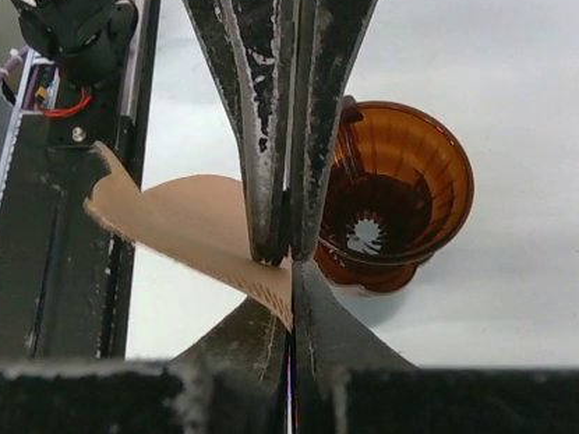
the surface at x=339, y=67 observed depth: 10.1 cm
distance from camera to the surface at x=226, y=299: 49.9 cm
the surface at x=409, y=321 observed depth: 48.3 cm
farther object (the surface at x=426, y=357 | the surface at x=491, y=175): The surface at x=491, y=175
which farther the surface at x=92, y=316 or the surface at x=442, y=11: The surface at x=442, y=11
